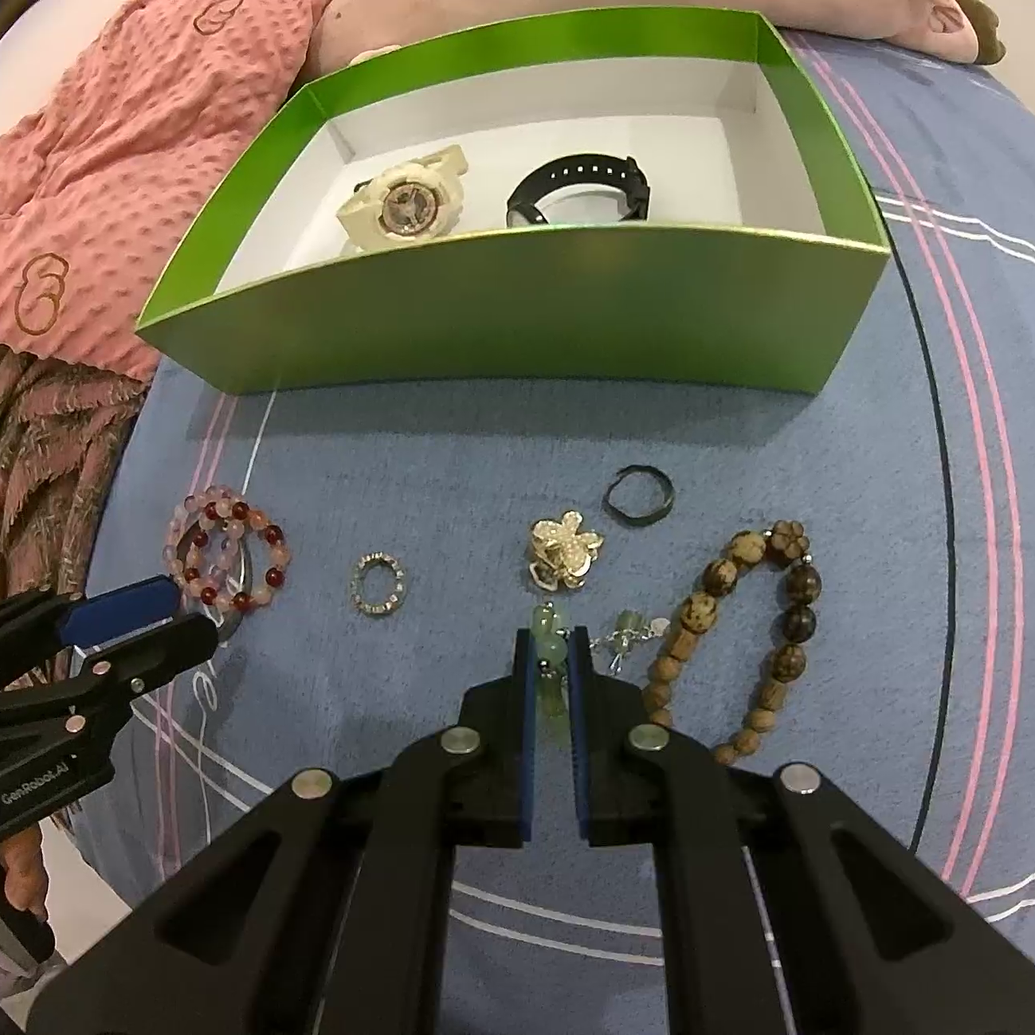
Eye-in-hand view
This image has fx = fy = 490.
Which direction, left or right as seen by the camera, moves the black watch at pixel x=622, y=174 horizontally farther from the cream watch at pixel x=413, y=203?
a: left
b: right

b

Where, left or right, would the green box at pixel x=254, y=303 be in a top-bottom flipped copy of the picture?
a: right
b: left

b

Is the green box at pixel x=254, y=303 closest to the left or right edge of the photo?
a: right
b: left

b

